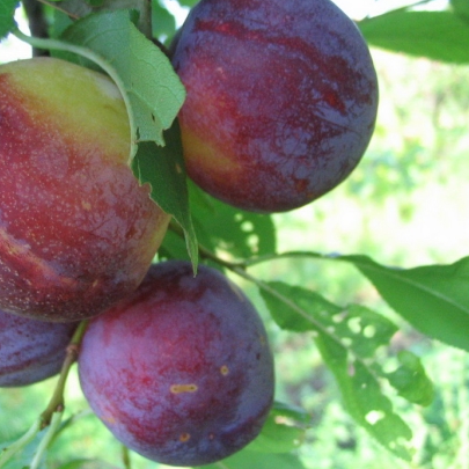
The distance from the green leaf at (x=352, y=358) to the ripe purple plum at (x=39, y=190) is 0.119 meters.
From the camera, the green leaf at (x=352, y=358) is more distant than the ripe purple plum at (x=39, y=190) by 0.083 meters.
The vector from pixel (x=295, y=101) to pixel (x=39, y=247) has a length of 0.059 meters.
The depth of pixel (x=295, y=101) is 0.182 meters.
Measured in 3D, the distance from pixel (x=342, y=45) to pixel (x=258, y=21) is 0.018 meters.
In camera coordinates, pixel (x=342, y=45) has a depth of 0.185 meters.
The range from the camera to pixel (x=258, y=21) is 0.184 meters.
